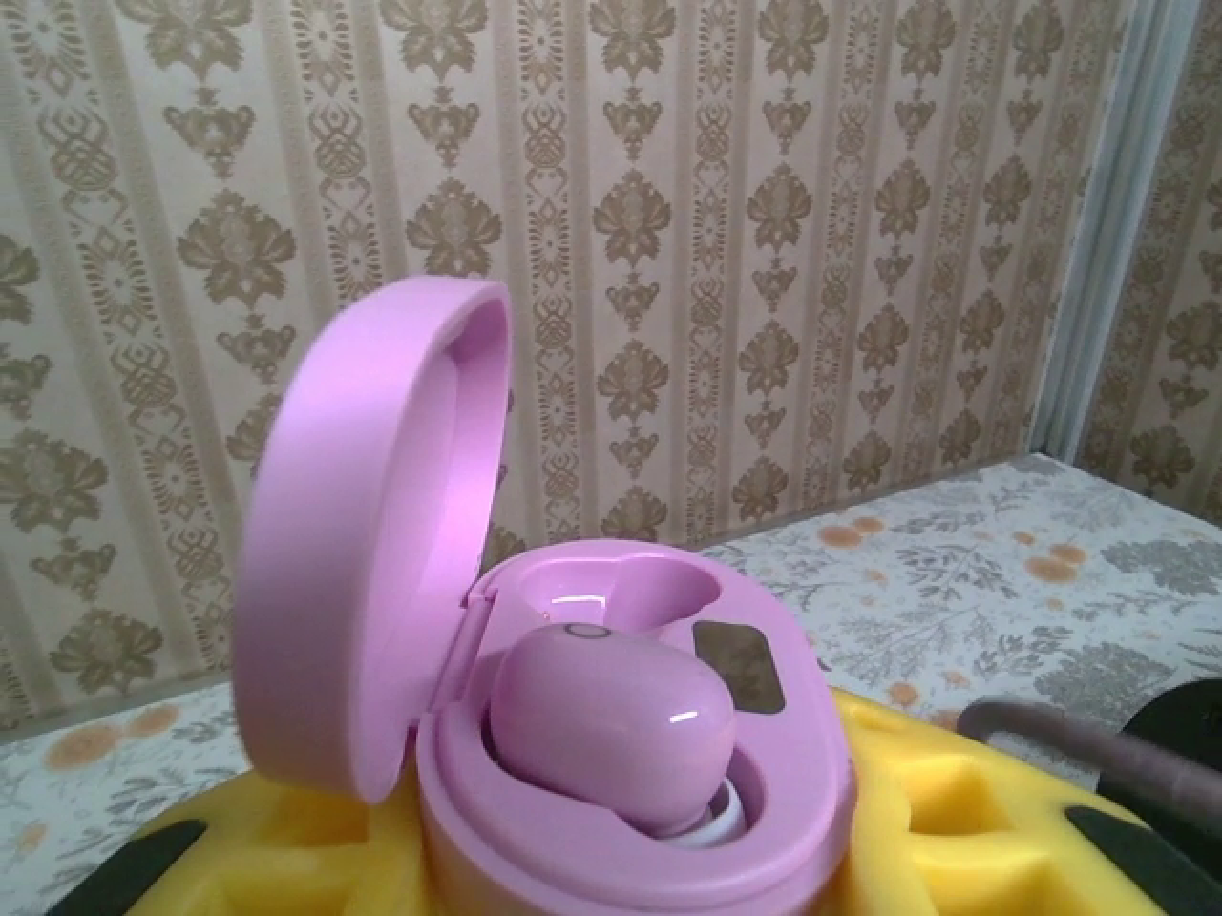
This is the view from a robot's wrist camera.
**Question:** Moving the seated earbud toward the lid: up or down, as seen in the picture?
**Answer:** Up

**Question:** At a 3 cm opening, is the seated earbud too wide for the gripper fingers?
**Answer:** No

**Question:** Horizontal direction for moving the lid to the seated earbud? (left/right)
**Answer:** Right

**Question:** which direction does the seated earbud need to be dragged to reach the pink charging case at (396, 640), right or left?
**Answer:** Left

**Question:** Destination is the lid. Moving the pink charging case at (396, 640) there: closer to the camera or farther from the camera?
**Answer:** Closer

